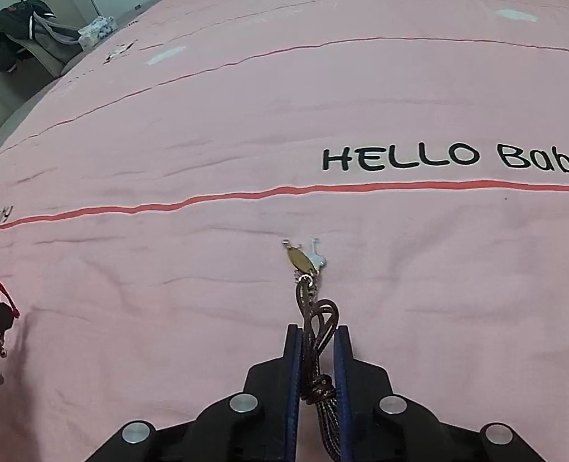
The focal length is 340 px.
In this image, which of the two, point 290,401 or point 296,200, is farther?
point 296,200

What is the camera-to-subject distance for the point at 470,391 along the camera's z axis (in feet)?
0.36

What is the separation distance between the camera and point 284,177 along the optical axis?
220 millimetres

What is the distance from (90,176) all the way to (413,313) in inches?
12.69

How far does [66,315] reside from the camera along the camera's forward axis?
198 millimetres

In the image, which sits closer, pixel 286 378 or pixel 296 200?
pixel 286 378

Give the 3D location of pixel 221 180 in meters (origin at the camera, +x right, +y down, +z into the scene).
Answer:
(-0.044, -0.036, 0.237)

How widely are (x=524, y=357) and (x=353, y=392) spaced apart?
0.293 ft

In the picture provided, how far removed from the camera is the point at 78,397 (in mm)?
154

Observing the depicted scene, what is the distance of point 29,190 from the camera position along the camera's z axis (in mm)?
353

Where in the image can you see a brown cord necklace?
(316, 325)

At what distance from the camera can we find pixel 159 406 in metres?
0.14

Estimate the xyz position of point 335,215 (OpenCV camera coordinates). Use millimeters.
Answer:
(28, -9, 188)

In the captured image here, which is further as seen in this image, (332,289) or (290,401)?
(332,289)

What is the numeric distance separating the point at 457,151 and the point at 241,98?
0.20 m

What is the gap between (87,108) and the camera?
47.6 cm

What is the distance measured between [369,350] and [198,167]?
188mm

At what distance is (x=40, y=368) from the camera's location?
0.17 m
